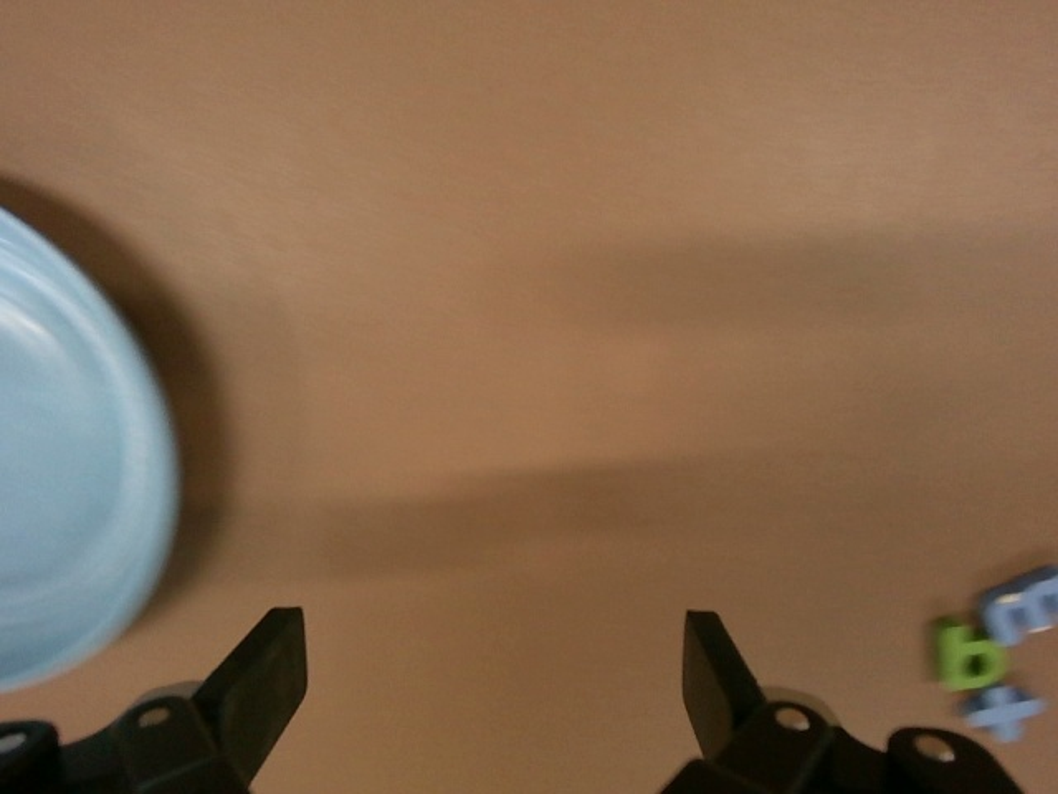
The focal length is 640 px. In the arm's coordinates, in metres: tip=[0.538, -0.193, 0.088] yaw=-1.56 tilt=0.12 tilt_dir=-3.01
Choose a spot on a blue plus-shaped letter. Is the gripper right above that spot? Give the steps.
Blue plus-shaped letter: pixel (1000, 707)
Spot straight below the gripper: (504, 508)
Gap right in the picture ~ 0.213 m
Gap up in the picture ~ -0.097 m
Picture right, in the arm's axes = (cos(yaw), sin(yaw)) = (cos(-1.56), sin(-1.56)) = (0.011, -1.000)
Picture up, in the arm's axes = (-sin(yaw), cos(yaw)) = (1.000, 0.011)
Move = gap right * picture right + gap up * picture up = 0.213 * (0.011, -1.000) + (-0.097) * (1.000, 0.011) = (-0.095, -0.214) m
Target = tip + move = (0.538, -0.193) + (-0.095, -0.214) = (0.443, -0.407) m
Length of the move = sqrt((-0.095)**2 + (-0.214)**2) = 0.234 m
Lined up (within 0.02 m)? 0.234 >= 0.02, so no
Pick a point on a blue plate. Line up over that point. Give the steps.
Blue plate: pixel (86, 437)
Spot straight below the gripper: (504, 508)
Gap right in the picture ~ -0.159 m
Gap up in the picture ~ 0.035 m
Picture right, in the arm's axes = (cos(yaw), sin(yaw)) = (cos(-1.56), sin(-1.56)) = (0.011, -1.000)
Picture up, in the arm's axes = (-sin(yaw), cos(yaw)) = (1.000, 0.011)
Move = gap right * picture right + gap up * picture up = -0.159 * (0.011, -1.000) + 0.035 * (1.000, 0.011) = (0.033, 0.159) m
Target = tip + move = (0.538, -0.193) + (0.033, 0.159) = (0.571, -0.034) m
Length of the move = sqrt(0.033**2 + 0.159**2) = 0.162 m
Lined up to begin with (within 0.02 m)? 0.162 >= 0.02, so no
